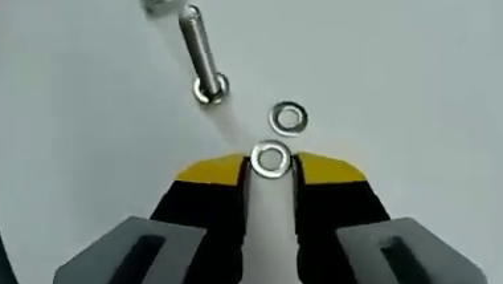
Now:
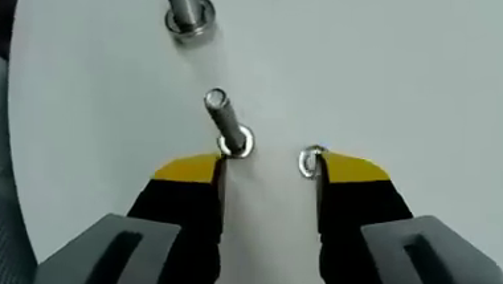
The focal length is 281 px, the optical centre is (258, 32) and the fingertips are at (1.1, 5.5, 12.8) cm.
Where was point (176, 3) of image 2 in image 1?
out of view
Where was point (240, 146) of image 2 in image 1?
[215, 91]
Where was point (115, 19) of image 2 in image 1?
out of view
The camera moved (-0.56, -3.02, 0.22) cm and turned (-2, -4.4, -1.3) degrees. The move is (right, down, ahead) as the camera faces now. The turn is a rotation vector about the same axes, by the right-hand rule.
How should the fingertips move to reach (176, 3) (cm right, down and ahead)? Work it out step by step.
Match in image 1: out of view, so can't triangulate
Estimated depth ~ 17.1 cm
Right of the camera = (x - centre x) * depth / focal length = (176 - 258) * 17.1 / 281 = -5.0 cm
Down from the camera = (y - centre y) * depth / focal length = (3 - 32) * 17.1 / 281 = -1.8 cm
From the fingertips = (right, down, depth) - fingertips = (-5.0, -1.8, 17.1) - (1.1, 5.5, 12.8) = (-6.1, -7.3, 4.3) cm
If I closed now, would that point be between the fingertips? no
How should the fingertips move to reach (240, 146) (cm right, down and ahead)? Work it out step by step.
Match in image 1: (215, 91)
Lens distortion: too large to triangulate
Estimated depth ~ 13.6 cm
Right of the camera ~ -0.9 cm
Down from the camera ~ 5.8 cm
From the fingertips = (right, down, depth) - fingertips = (-0.9, 5.8, 13.6) - (1.1, 5.5, 12.8) = (-2.0, 0.3, 0.8) cm
If I closed now, would that point be between the fingertips? maybe
